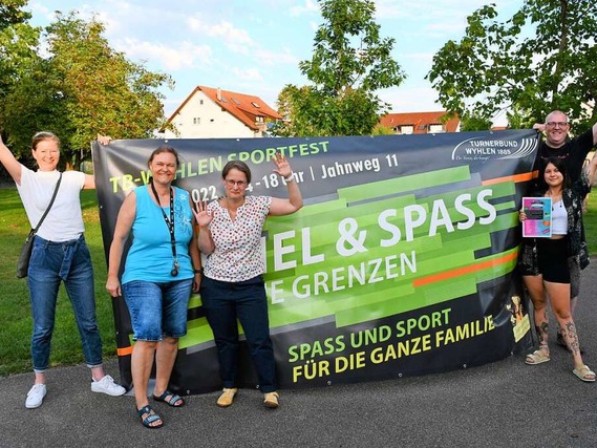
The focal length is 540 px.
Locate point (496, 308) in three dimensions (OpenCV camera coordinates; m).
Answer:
(1.72, 0.74, 4.66)

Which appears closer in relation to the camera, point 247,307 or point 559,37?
point 247,307

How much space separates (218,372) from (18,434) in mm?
1392

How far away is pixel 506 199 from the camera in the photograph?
4720mm

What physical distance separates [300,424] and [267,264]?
48.1 inches

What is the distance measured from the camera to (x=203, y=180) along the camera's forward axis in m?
4.24

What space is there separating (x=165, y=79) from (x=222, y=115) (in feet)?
135

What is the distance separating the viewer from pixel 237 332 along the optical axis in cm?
403

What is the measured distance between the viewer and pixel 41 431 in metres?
3.61

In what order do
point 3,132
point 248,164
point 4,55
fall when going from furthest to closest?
point 3,132
point 4,55
point 248,164

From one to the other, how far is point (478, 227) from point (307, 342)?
5.84ft

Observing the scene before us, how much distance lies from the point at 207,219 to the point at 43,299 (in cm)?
135

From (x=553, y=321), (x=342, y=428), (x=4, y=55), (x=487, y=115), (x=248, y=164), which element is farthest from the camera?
(x=4, y=55)

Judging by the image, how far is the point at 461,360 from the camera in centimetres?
453

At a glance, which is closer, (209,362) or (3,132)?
(209,362)

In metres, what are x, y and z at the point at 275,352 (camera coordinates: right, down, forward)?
(-0.18, 1.00, 4.23)

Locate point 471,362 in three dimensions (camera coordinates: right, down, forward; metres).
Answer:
(1.47, 1.18, 4.57)

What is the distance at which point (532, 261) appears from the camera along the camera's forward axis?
453 centimetres

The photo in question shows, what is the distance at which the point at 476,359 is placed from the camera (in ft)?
15.1

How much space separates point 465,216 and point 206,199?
2.19m

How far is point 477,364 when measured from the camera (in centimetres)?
460

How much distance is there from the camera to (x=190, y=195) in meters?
4.20

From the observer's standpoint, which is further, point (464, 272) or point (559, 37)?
point (559, 37)
